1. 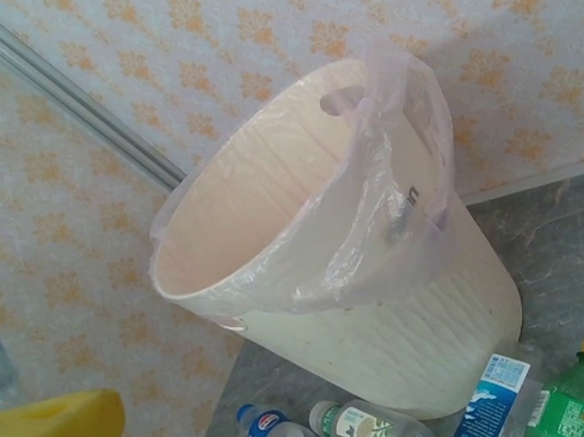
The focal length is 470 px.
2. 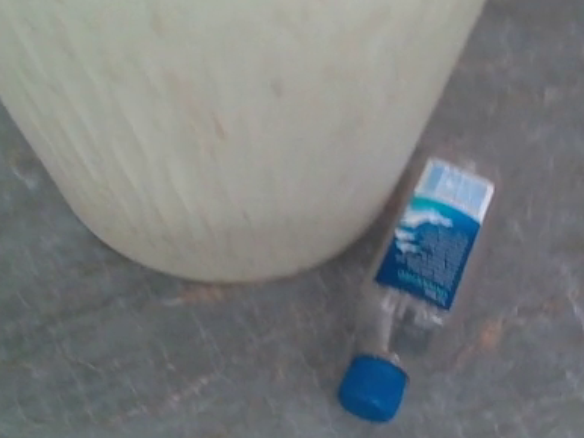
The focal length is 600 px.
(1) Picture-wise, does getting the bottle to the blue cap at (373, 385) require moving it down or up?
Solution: down
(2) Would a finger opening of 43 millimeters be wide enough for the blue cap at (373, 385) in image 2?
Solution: yes
